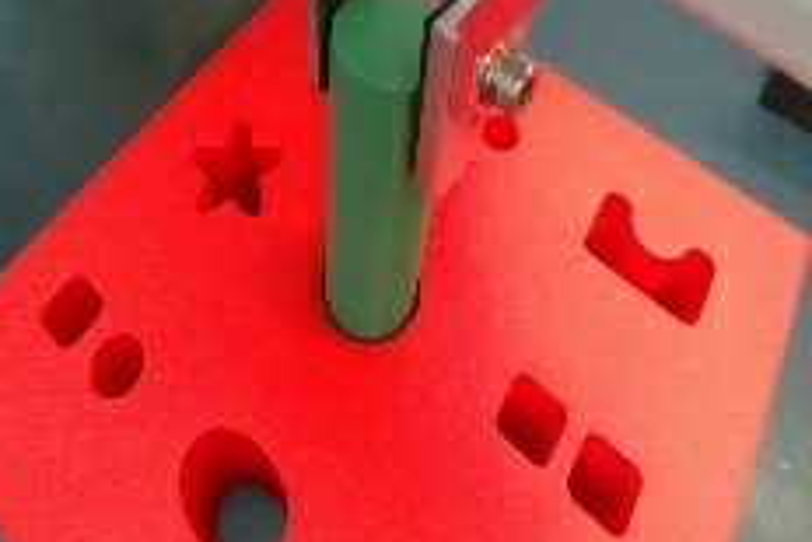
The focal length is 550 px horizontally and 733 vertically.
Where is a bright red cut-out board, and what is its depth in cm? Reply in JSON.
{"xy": [418, 519], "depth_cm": 16.0}
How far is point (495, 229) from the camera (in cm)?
20.3
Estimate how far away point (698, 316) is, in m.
0.188
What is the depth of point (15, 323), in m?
0.188
